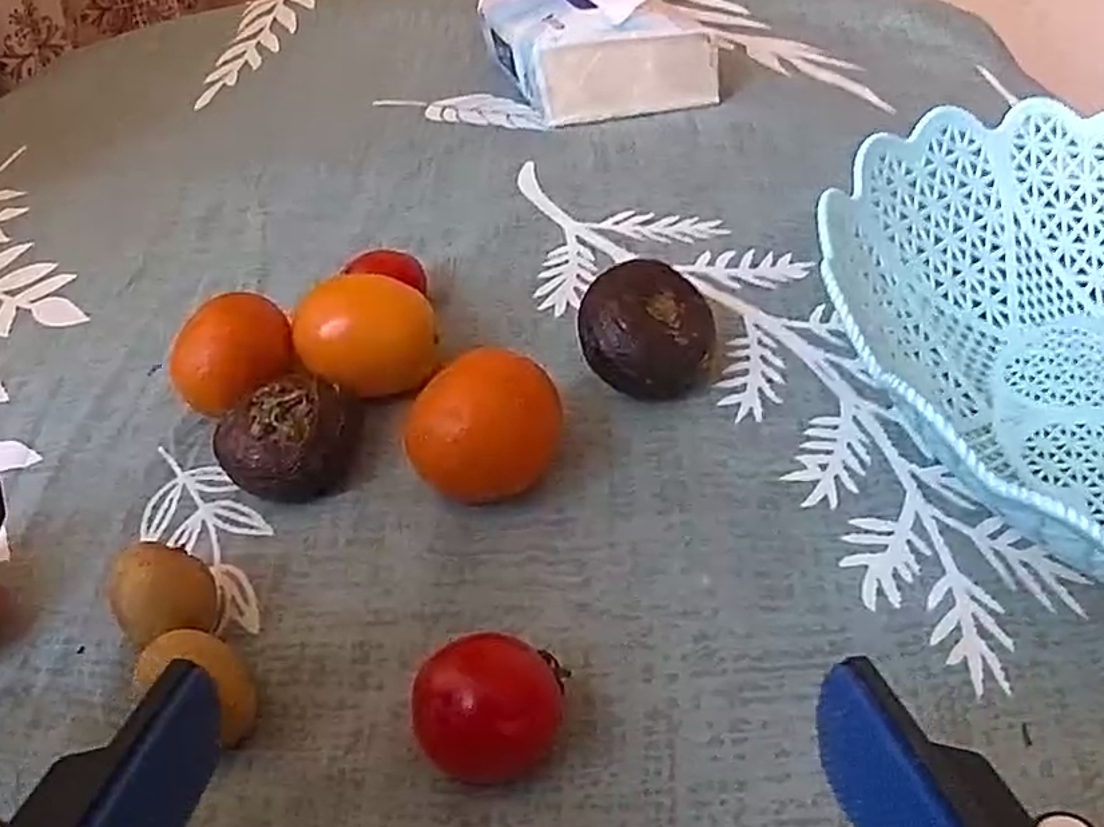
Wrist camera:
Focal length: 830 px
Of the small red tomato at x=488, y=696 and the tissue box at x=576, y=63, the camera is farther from the tissue box.
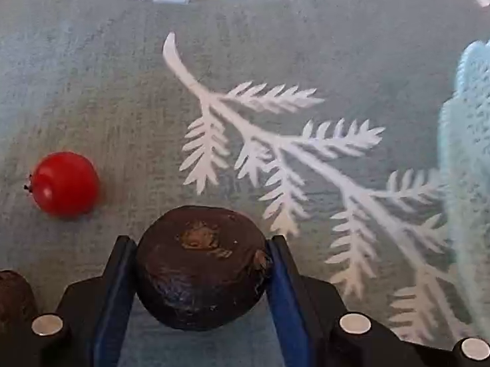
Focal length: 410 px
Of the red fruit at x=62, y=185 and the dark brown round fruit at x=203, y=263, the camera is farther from the red fruit.
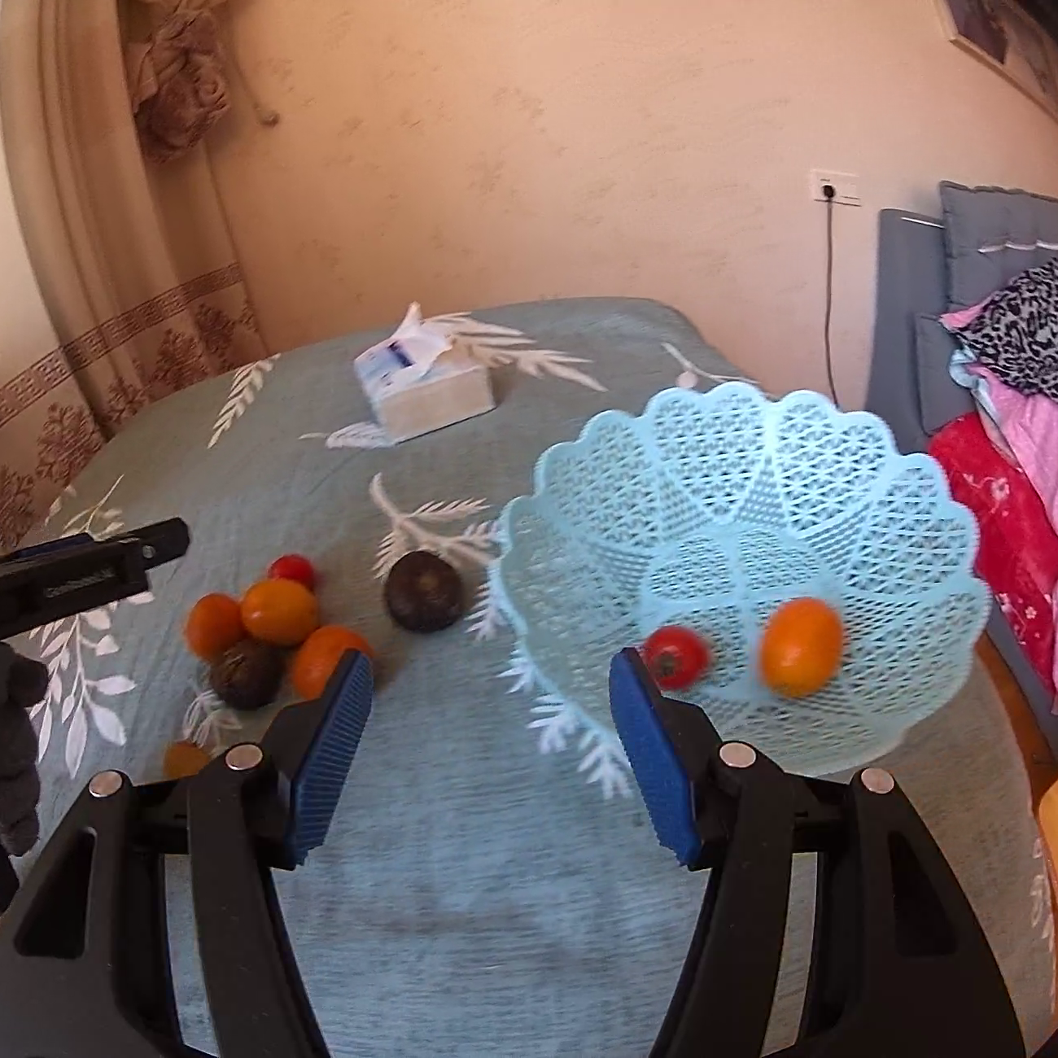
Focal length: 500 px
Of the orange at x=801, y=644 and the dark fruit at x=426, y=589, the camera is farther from the dark fruit.
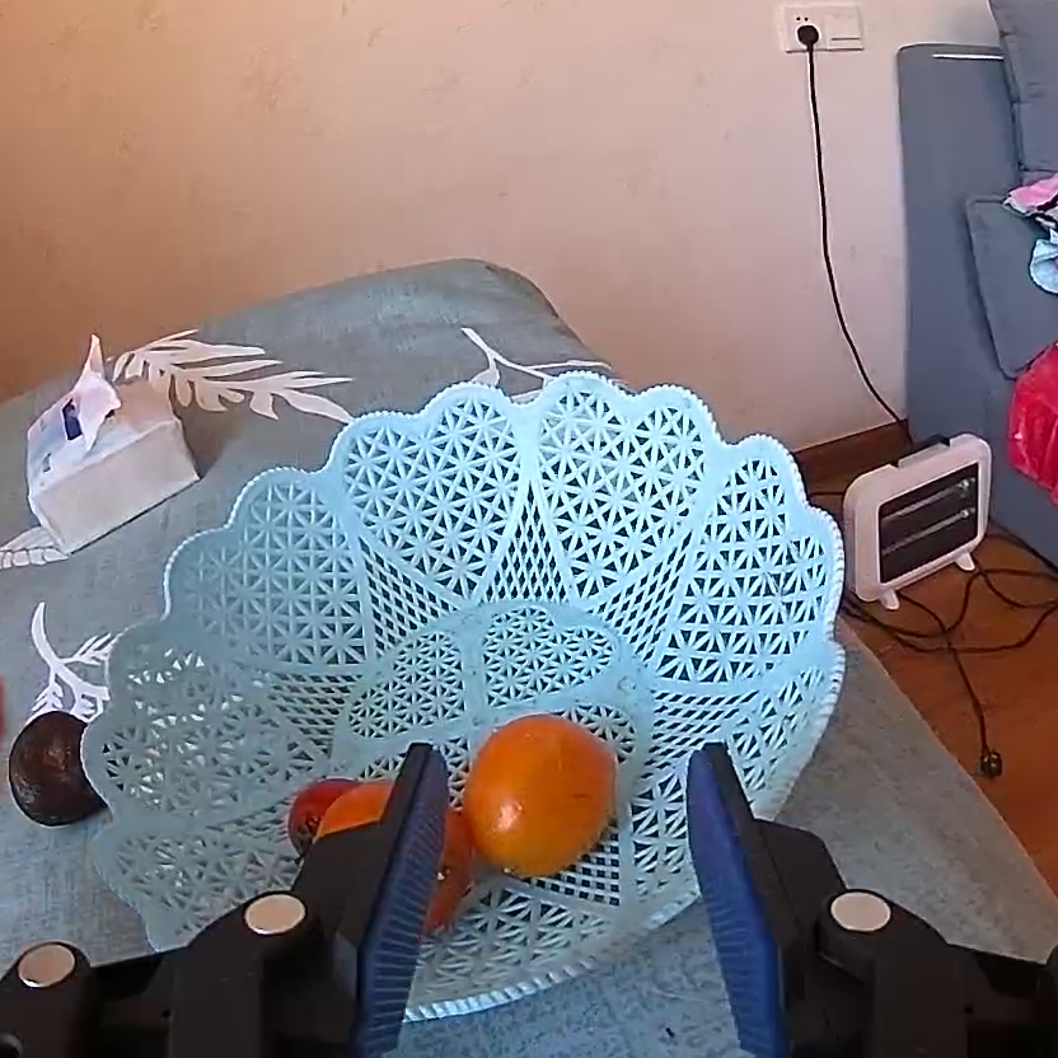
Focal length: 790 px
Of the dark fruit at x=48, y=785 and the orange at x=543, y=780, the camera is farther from the dark fruit.
